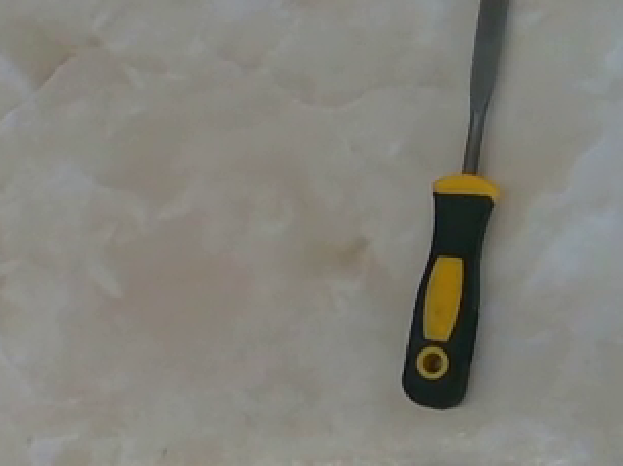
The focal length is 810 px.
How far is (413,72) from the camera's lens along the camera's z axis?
245 mm

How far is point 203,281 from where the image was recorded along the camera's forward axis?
0.255 metres

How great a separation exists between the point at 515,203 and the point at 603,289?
3.1cm

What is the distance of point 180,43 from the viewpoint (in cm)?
27.7

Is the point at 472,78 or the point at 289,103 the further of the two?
the point at 289,103

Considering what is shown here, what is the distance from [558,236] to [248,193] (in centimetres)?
9.1

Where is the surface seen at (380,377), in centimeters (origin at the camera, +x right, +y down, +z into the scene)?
(1.9, 4.1, 22.9)

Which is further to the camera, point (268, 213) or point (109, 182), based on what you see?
point (109, 182)

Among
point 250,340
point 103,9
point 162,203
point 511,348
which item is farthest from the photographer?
point 103,9

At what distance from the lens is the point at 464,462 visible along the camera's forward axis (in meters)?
0.216

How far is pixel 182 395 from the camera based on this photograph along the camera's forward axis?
249 mm

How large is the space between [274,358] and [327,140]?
0.068 m

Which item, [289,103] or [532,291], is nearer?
[532,291]

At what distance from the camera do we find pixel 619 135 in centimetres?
22.2

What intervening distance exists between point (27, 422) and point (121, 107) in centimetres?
11.6

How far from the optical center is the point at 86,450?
25.7 cm

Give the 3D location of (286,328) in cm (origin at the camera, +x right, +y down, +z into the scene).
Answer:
(-0.8, 2.9, 24.2)

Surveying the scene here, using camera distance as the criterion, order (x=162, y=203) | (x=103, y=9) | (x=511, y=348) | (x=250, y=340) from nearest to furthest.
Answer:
(x=511, y=348) → (x=250, y=340) → (x=162, y=203) → (x=103, y=9)

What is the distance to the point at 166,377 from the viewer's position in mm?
252

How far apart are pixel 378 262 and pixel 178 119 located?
8.6 cm

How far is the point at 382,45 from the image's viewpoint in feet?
0.822

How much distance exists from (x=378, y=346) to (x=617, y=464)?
0.217 ft

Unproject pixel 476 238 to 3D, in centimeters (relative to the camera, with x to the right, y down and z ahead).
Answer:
(4.2, 0.2, 21.9)
